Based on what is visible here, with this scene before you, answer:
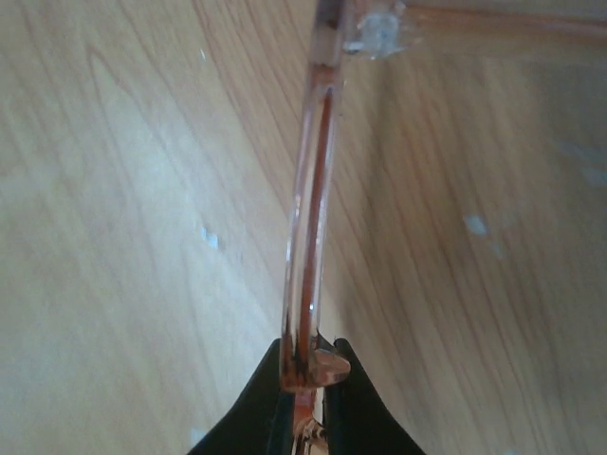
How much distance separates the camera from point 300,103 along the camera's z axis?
0.11 meters

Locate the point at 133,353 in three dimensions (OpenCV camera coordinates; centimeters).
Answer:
(-6.3, 4.7, 13.6)

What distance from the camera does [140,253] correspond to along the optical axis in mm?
126

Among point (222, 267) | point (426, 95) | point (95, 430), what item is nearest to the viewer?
point (426, 95)

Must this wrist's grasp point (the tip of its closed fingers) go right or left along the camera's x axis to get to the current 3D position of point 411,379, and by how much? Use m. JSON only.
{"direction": "right", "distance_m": 0.035}

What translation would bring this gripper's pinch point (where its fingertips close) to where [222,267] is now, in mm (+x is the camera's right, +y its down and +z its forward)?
(-28, -19, 28)

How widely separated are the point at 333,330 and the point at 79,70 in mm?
115

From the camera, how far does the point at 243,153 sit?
0.11 metres

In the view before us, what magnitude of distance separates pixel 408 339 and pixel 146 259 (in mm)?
92

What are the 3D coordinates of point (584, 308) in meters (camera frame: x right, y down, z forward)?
(0.087, 0.026, 0.113)

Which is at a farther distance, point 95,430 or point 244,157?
point 95,430

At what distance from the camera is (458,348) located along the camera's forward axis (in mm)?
121

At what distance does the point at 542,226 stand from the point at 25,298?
7.00 inches

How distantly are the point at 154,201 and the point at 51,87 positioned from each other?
0.05 m

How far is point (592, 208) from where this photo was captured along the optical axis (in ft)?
0.35

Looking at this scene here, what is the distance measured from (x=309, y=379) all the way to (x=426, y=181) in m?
0.07

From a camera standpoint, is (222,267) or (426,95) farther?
(222,267)

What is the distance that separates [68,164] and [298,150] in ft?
0.25

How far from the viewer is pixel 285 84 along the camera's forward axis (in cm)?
10.7

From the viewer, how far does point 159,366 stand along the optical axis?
0.447 ft

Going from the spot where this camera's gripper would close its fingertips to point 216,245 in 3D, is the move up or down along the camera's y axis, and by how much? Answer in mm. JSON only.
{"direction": "up", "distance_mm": 26}

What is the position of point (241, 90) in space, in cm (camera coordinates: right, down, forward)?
(-1.8, -4.0, 10.9)

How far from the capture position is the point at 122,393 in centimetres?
14.2

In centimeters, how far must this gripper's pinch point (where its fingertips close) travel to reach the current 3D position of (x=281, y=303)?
3.1

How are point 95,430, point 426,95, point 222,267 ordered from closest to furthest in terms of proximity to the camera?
point 426,95, point 222,267, point 95,430

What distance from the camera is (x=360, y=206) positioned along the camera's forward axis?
0.11m

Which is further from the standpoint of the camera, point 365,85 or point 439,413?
point 439,413
